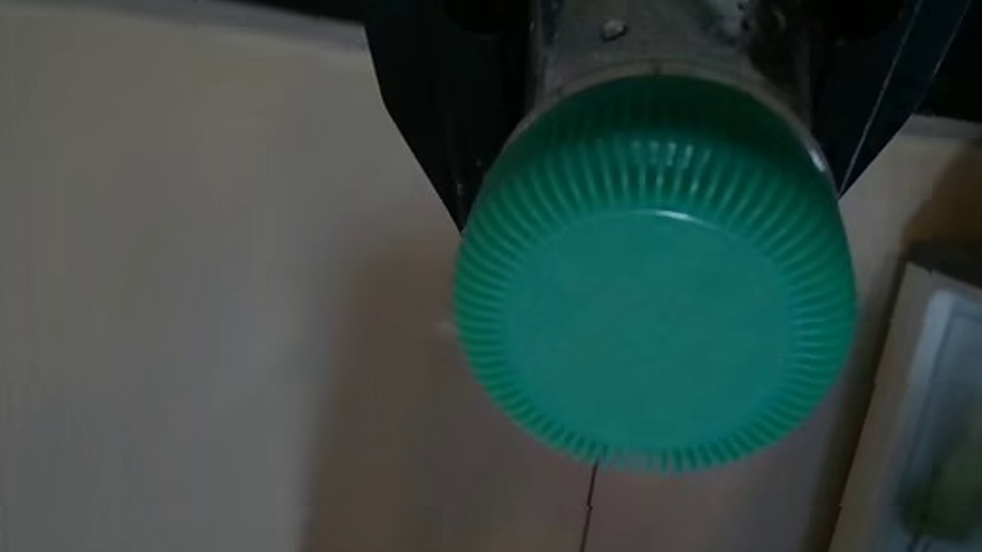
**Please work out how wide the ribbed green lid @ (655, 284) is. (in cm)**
3.4 centimetres

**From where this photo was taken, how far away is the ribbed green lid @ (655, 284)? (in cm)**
6.2 centimetres

